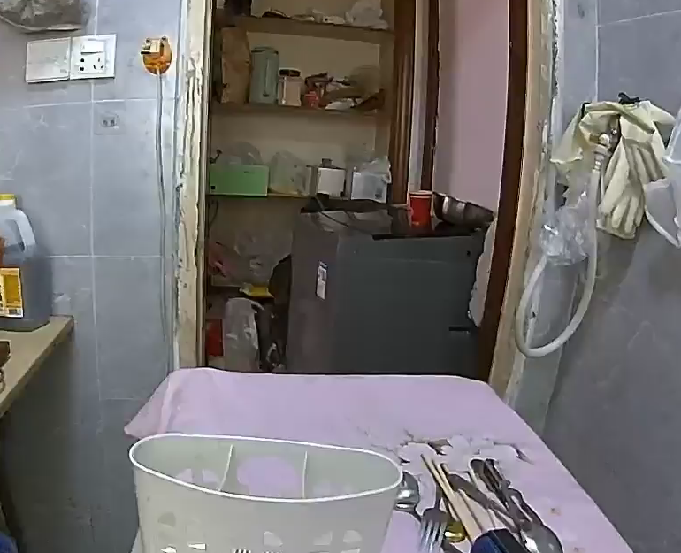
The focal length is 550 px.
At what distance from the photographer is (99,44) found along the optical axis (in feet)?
2.846

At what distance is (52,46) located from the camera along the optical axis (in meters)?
0.844

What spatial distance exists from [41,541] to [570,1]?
1.739 m

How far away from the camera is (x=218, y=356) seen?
6.292ft

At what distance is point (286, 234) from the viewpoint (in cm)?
228.5

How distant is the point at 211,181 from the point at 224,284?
16.30 inches

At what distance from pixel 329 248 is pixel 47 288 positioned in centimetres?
76.2

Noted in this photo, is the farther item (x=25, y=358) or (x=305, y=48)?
(x=305, y=48)

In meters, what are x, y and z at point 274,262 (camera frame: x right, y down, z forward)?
(-0.267, -0.059, 2.228)

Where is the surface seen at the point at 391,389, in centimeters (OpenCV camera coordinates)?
(7.6, 16.3, 78.6)

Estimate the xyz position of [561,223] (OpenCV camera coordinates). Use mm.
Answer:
(425, -114, 989)

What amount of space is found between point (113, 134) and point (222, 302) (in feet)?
3.870

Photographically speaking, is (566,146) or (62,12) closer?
(62,12)

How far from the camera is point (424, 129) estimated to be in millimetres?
2166

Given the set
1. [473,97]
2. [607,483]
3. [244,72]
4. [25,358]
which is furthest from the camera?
[244,72]

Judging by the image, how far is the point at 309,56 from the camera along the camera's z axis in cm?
225.1

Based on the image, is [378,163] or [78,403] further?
[378,163]

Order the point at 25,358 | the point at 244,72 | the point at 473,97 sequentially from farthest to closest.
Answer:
the point at 244,72 > the point at 473,97 > the point at 25,358

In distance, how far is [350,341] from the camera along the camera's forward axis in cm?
148.6

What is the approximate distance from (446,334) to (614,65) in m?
0.890

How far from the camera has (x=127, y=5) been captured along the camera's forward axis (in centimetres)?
86.8

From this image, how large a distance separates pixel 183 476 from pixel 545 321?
98.1 centimetres

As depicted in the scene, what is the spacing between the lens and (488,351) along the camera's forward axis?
127.3cm
